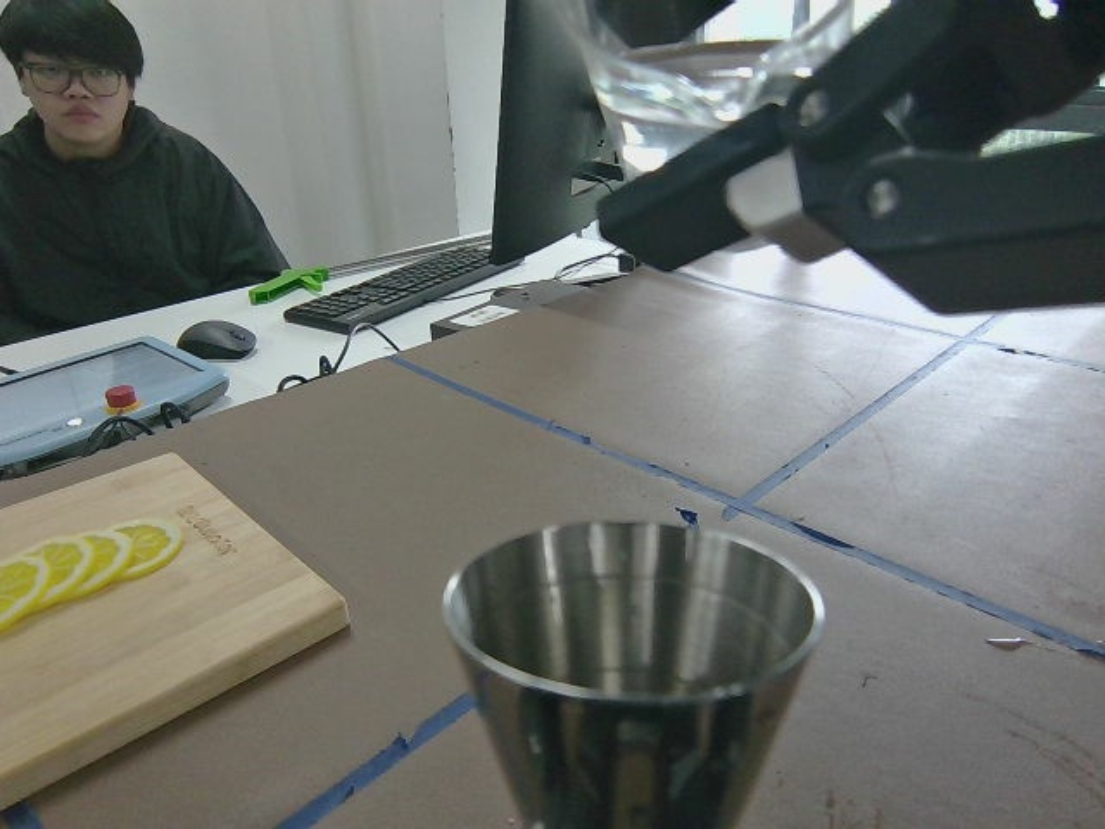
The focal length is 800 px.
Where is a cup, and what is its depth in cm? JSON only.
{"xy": [634, 655], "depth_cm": 15.4}
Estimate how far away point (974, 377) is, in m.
0.699
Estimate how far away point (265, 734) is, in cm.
35.9
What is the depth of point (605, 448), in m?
0.598
